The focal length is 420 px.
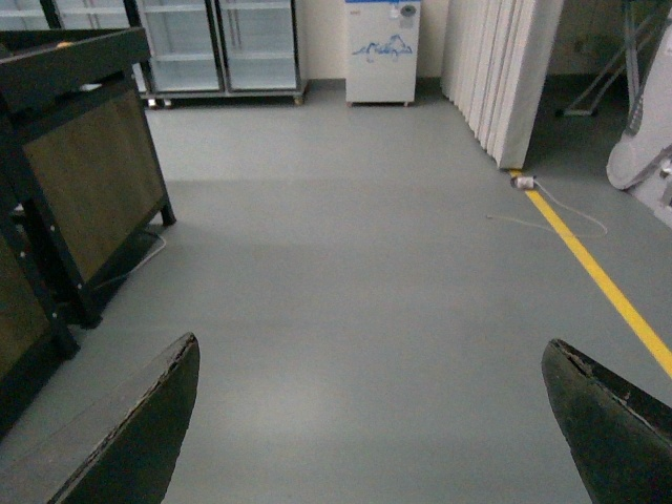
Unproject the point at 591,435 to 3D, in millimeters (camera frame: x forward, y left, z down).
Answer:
(83, -51, 36)

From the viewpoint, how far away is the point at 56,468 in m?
0.061

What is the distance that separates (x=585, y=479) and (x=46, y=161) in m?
1.284

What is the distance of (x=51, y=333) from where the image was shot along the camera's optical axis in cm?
107.0

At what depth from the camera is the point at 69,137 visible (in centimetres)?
114.1

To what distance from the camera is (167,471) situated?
85mm

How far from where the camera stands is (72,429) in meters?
0.068

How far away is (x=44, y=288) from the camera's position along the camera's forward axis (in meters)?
1.053

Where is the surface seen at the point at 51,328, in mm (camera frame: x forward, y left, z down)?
(1071, 735, 184)

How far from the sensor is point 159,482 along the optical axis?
8.2 cm

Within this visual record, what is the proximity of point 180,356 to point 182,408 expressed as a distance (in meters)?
0.012

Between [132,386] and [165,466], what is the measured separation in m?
0.019

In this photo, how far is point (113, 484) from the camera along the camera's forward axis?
0.223 feet

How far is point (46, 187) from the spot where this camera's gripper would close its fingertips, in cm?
122.8

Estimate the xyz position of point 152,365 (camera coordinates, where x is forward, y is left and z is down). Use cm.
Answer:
(8.4, 3.7, 2.2)

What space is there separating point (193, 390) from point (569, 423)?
8.3 cm

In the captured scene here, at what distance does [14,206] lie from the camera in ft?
3.167

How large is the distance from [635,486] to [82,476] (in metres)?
0.091

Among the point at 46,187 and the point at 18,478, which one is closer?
the point at 18,478

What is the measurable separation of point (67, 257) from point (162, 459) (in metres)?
1.248

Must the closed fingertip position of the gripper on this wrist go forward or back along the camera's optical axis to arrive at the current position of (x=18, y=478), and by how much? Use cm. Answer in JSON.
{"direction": "back", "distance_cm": 4.1}
